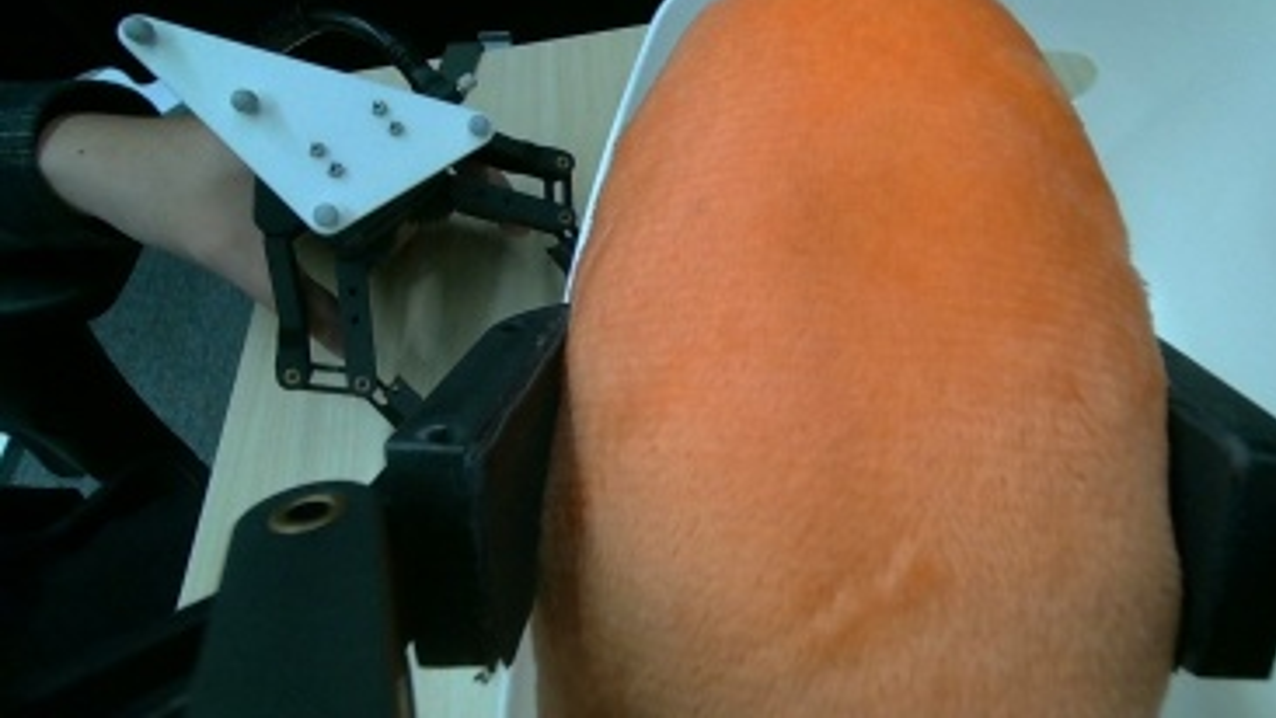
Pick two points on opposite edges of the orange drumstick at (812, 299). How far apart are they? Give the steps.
True size ≈ 5.7 cm
Edges: (573, 299), (1145, 299)
Size in the image = 1145 − 573 = 572 px
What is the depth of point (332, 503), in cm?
6.4
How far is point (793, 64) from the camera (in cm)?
7.5
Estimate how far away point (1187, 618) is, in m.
0.071
